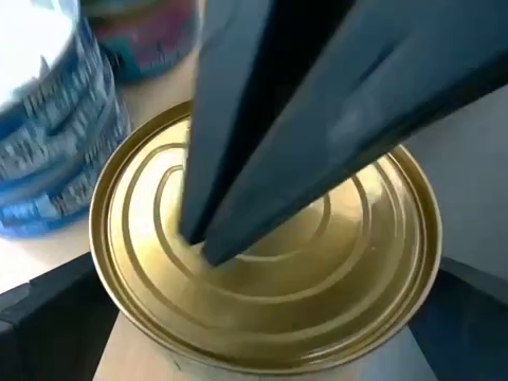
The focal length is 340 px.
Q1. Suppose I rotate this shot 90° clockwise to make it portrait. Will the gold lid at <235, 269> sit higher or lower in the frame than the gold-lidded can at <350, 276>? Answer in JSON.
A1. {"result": "higher"}

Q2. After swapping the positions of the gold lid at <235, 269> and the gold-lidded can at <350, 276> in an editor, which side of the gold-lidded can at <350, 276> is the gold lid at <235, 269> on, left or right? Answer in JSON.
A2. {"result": "right"}

